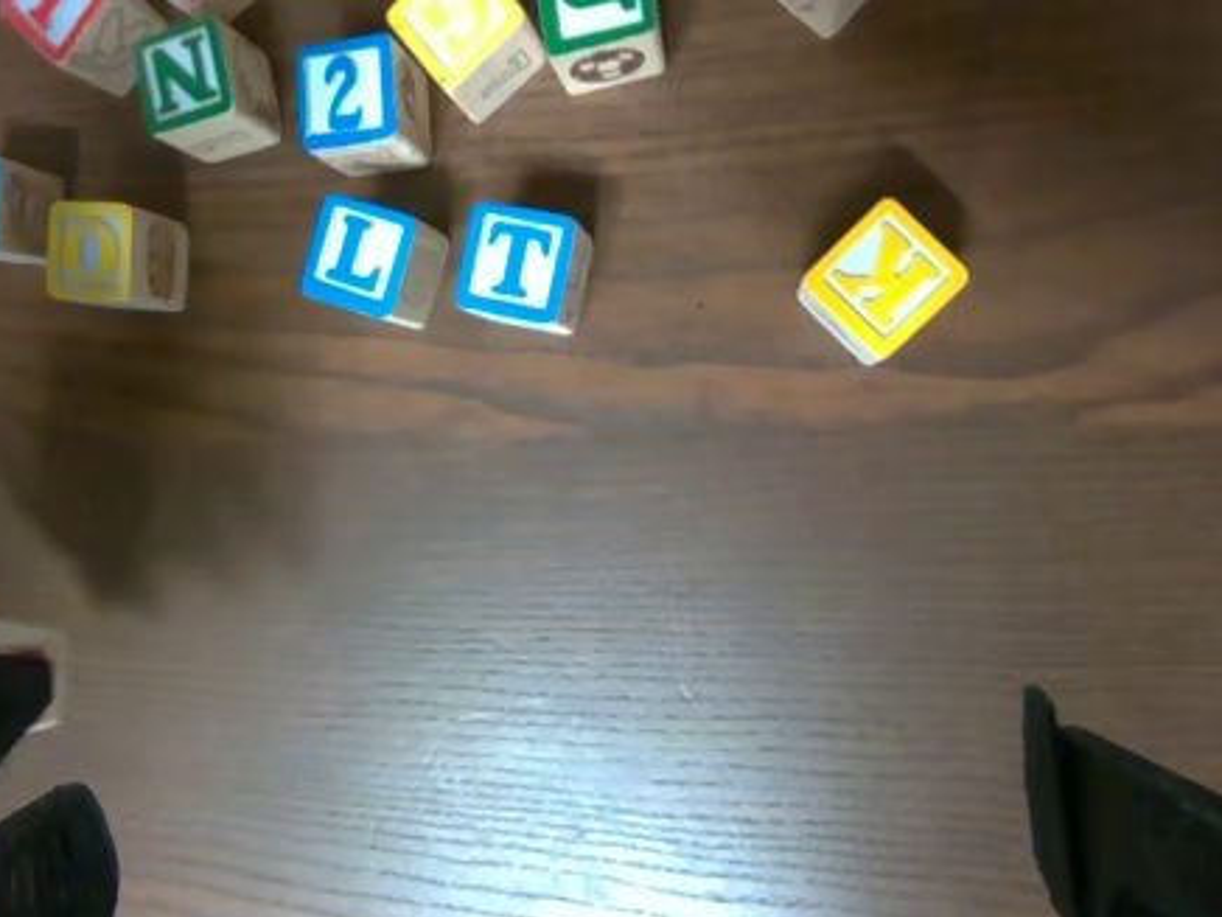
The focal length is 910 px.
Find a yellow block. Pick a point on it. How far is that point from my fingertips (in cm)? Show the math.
Where the fingertips would meet: at (539, 835), depth ≈ 9.5 cm
Yellow block: at (889, 276), depth ≈ 22.8 cm
Forward = object depth − fingertip depth = 22.8 − 9.5 = 13.3 cm
Right of the fingertips ≈ 8.8 cm
Down from the fingertips ≈ -9.1 cm
Straight-line distance = √(forward² + right² + down²) = √(13.3² + 8.8² + (-9.1)²) = 18.4 cm
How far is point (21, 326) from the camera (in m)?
0.322
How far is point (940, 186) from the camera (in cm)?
25.2
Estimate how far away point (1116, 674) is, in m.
0.251
